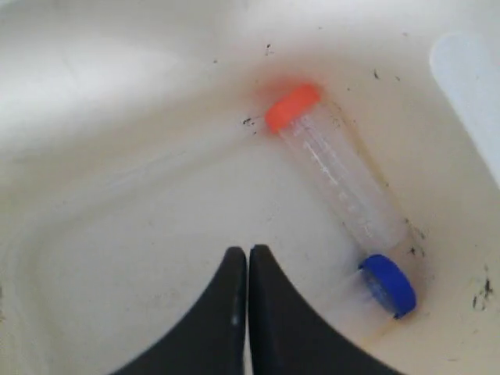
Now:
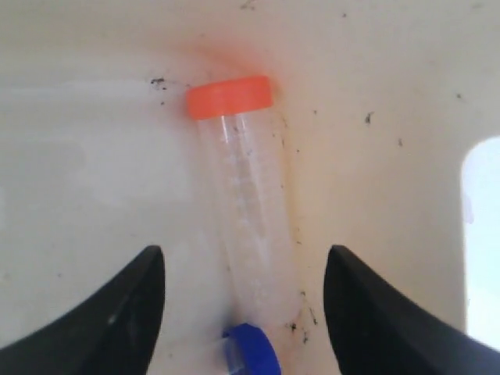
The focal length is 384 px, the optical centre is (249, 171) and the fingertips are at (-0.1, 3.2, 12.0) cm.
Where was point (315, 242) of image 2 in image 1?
[399, 179]
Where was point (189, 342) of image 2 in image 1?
[334, 278]
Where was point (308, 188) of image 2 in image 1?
[373, 142]
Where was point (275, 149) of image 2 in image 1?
[338, 127]
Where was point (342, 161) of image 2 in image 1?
[380, 111]
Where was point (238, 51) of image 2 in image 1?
[287, 78]
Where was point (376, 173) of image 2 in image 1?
[400, 107]
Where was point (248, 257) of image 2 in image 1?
[348, 204]
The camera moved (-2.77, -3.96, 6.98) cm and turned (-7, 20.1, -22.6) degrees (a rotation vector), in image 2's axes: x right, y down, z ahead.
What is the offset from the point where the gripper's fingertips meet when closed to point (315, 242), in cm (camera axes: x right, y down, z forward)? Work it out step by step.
Same point in image 1: (399, 179)
Lens distortion: small
With the camera's turn undone = (399, 179) rotated by (7, -20.1, 22.6) degrees = (256, 162)
Parallax in y = 162 − 242 = -80 px
Pixels from centre = 162 − 171 = -9 px
Depth = (focal length × move down − pixels from centre × move ahead) ÷ parallax = (384 × (-3.96) − (-9) × 6.98) ÷ (-80) = (-1520.64 − (-62.82)) ÷ (-80) = -1457.82 ÷ (-80) = 18.2 cm
Right of the camera = (x − centre x) × depth ÷ focal length = (315 − 249) × 18.2 ÷ 384 = 3.1 cm
Down from the camera = (y − centre y) × depth ÷ focal length = (242 − 171) × 18.2 ÷ 384 = 3.4 cm
From the fingertips = (right, down, depth) − fingertips = (3.1, 3.4, 18.2) − (-0.1, 3.2, 12.0) = (3.2, 0.2, 6.2) cm
If I closed now, would that point be between the fingertips? no
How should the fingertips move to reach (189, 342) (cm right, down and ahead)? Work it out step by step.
Same point in image 1: (334, 278)
Lens distortion: small
With the camera's turn undone = (334, 278) rotated by (7, -20.1, 22.6) degrees = (163, 227)
Parallax in y = 227 − 342 = -115 px
Pixels from centre = 227 − 171 = 56 px
Depth = (focal length × move down − pixels from centre × move ahead) ÷ parallax = (384 × (-3.96) − 56 × 6.98) ÷ (-115) = (-1520.64 − 390.88) ÷ (-115) = -1911.52 ÷ (-115) = 16.6 cm
Right of the camera = (x − centre x) × depth ÷ focal length = (189 − 249) × 16.6 ÷ 384 = -2.6 cm
Down from the camera = (y − centre y) × depth ÷ focal length = (342 − 171) × 16.6 ÷ 384 = 7.4 cm
From the fingertips = (right, down, depth) − fingertips = (-2.6, 7.4, 16.6) − (-0.1, 3.2, 12.0) = (-2.5, 4.2, 4.6) cm
If I closed now, would that point be between the fingertips? no
